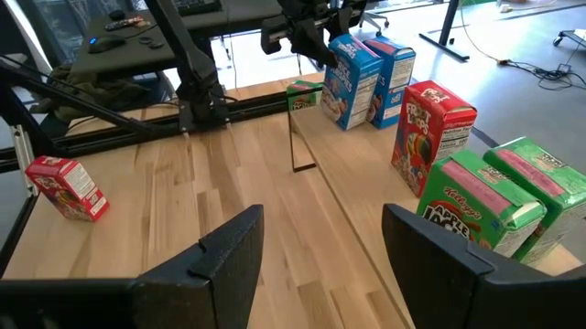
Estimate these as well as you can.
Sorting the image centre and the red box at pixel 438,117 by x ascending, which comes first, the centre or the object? The centre
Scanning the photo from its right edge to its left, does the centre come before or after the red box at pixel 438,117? After
